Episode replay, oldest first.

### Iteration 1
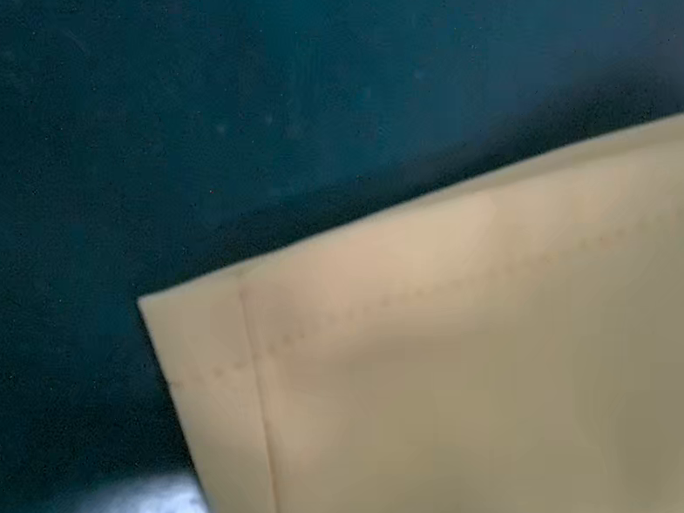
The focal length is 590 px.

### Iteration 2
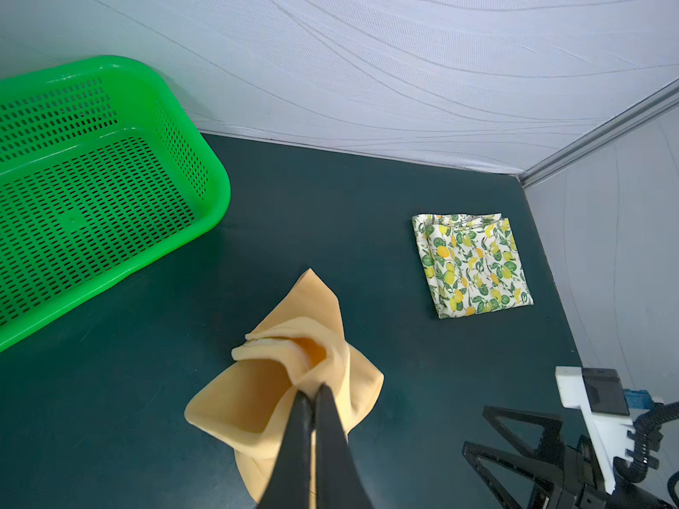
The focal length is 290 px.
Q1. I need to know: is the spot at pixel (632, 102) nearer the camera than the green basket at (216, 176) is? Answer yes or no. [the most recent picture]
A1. No


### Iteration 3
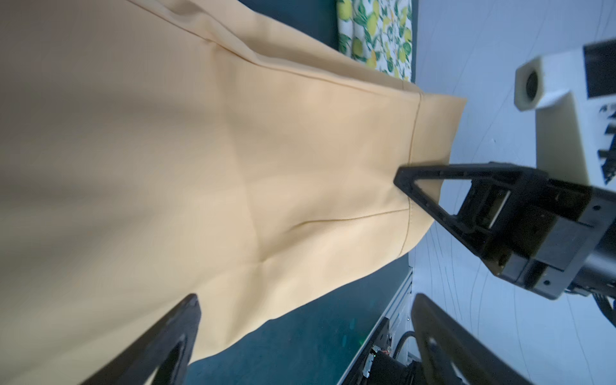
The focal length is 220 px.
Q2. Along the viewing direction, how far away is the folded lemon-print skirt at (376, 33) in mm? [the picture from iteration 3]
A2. 252 mm

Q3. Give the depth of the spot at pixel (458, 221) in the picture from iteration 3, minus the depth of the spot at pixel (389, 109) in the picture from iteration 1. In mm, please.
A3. 58 mm

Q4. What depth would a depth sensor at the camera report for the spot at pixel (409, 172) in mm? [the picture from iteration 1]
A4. 115 mm

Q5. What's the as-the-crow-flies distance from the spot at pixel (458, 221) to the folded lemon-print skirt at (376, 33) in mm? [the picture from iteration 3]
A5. 213 mm

